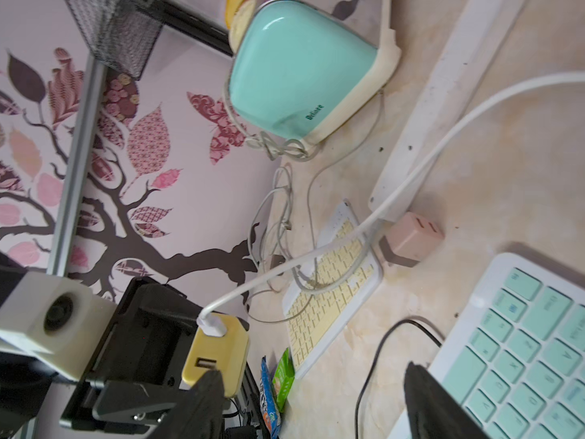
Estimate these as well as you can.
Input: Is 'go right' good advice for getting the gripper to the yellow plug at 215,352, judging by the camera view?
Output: No
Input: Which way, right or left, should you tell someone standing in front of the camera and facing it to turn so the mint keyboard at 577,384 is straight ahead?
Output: Left
